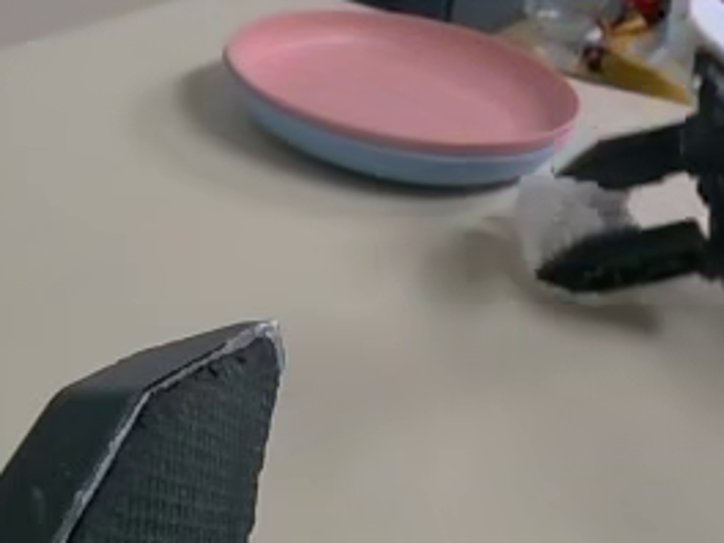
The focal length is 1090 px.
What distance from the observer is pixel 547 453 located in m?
0.365

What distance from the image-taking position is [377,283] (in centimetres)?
45.2

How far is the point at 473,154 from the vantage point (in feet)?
1.723

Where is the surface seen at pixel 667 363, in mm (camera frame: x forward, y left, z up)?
(426, -123, -37)

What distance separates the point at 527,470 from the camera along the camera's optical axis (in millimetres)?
356

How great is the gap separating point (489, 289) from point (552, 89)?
0.205 metres

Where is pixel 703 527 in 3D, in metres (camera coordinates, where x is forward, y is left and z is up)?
(0.339, -0.110, -0.084)

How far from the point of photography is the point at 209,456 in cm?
8.9

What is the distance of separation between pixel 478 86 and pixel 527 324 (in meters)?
0.250

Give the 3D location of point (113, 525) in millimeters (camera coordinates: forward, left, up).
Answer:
(73, 15, -16)

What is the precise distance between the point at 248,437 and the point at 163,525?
0.018m

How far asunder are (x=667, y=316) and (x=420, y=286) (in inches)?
4.27

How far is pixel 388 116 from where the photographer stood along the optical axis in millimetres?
598

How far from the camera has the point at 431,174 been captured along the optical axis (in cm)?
52.8

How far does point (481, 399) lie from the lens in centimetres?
39.0

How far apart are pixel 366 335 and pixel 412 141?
0.427 ft

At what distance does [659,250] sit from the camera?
439 mm
